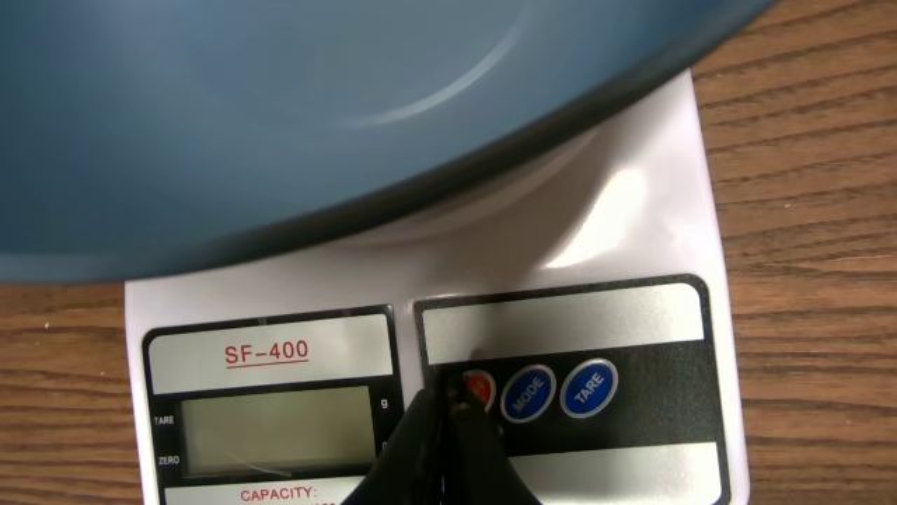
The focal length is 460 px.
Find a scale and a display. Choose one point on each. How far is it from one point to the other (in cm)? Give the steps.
Scale: at (540, 288), depth: about 10.8 cm
Display: at (278, 434), depth: about 11.5 cm
Difference across the image: about 7.5 cm
Depth difference = 11.5 - 10.8 = 0.7 cm
Total distance = sqrt(difference across the image^2 + depth difference^2) = sqrt(7.5^2 + 0.7^2) = 7.5 cm
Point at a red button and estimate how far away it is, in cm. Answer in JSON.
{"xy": [478, 379], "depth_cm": 10.9}
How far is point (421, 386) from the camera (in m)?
0.111
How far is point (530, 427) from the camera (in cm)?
10.8
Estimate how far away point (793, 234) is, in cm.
12.3
